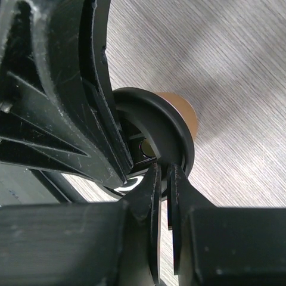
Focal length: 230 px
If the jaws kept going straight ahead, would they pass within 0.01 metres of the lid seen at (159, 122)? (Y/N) N
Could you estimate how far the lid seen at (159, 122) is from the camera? 0.144 metres
